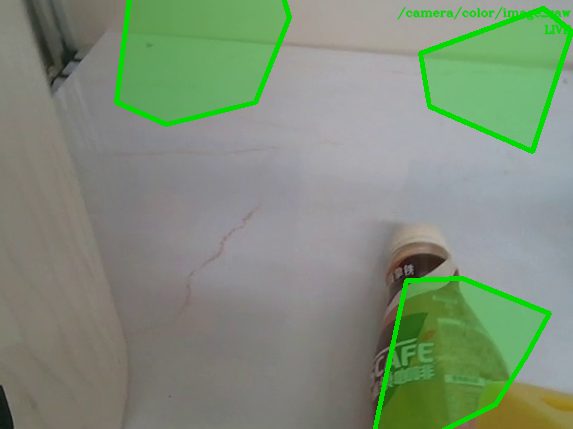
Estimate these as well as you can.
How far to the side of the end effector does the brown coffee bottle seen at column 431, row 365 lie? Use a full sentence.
The side offset from the fingertips to the brown coffee bottle seen at column 431, row 365 works out to 0.078m right.
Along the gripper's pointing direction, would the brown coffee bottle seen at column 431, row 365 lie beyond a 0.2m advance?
No.
